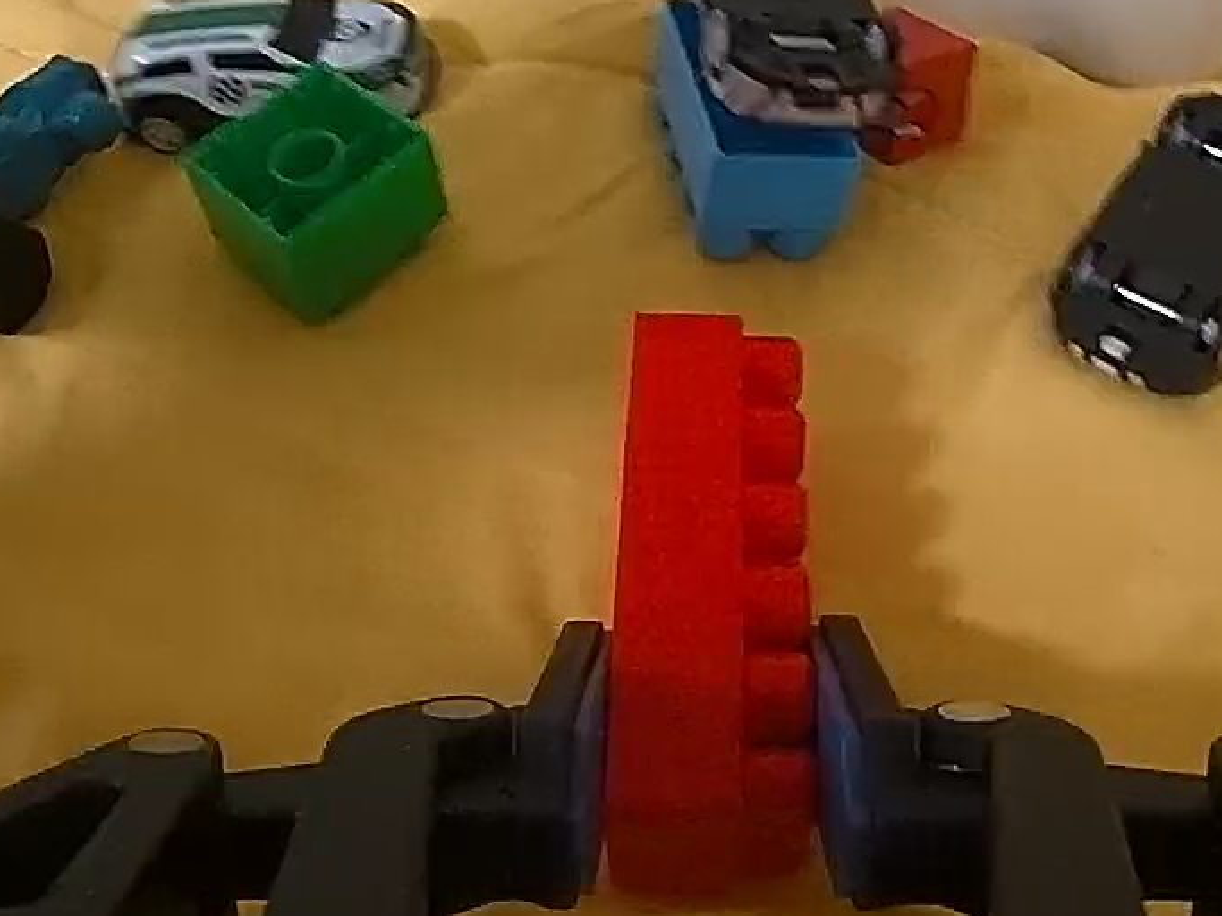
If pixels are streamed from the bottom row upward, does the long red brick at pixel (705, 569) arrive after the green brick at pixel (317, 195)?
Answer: no
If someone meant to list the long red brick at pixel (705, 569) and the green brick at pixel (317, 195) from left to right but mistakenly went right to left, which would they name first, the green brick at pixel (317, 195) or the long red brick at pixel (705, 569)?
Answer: the long red brick
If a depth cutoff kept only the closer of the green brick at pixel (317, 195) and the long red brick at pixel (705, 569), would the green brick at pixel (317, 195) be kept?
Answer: no
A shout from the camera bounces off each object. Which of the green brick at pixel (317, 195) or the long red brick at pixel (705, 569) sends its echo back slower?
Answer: the green brick
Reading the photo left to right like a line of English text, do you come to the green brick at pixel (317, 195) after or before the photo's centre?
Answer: before
